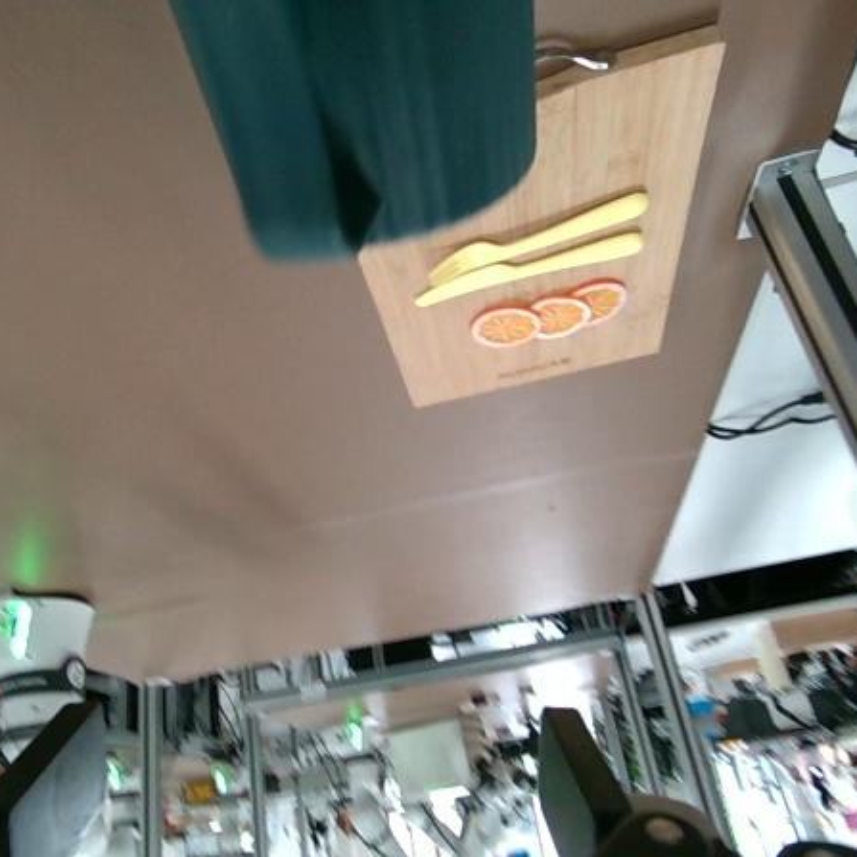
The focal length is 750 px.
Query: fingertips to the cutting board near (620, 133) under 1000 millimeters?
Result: yes
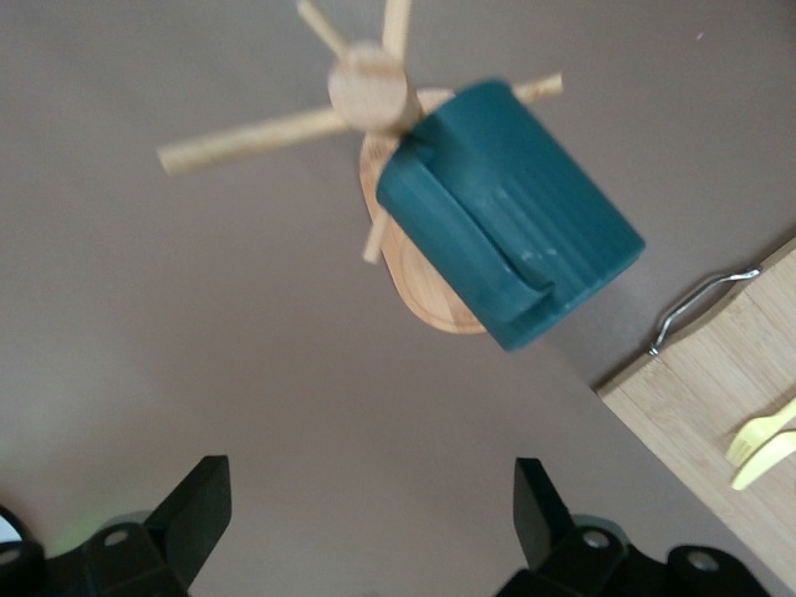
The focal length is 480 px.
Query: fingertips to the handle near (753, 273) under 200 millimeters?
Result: no
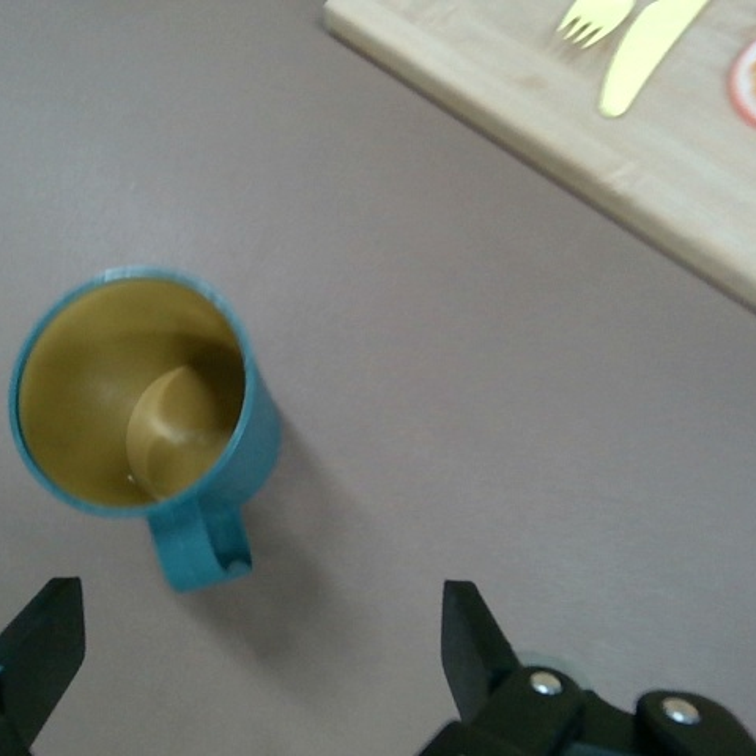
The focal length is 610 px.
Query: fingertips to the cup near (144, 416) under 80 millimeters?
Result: no
